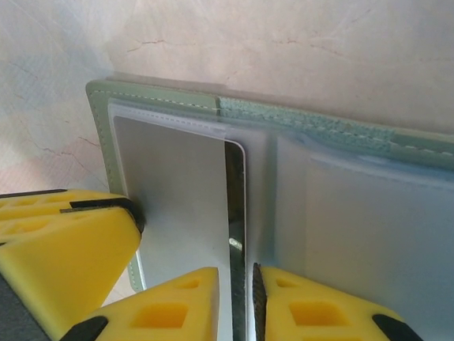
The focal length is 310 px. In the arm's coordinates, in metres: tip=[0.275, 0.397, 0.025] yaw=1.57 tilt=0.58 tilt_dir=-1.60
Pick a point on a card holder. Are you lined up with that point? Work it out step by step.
Card holder: pixel (373, 211)
Going straight down, the gripper lands at: (247, 270)
Offset right in the picture ≈ 0.032 m
Offset up in the picture ≈ 0.033 m
Picture right, in the arm's axes = (cos(yaw), sin(yaw)) = (cos(1.57), sin(1.57)) = (0.001, 1.000)
Picture up, in the arm's axes = (-sin(yaw), cos(yaw)) = (-1.000, 0.001)
Move = offset right × picture right + offset up × picture up = 0.032 × (0.001, 1.000) + 0.033 × (-1.000, 0.001) = (-0.033, 0.032) m
New position = tip + move = (0.275, 0.397) + (-0.033, 0.032) = (0.242, 0.429) m
Length of the move = √((-0.033)² + 0.032²) = 0.046 m
Lined up (within 0.02 m)? 0.046 ≥ 0.02, so no
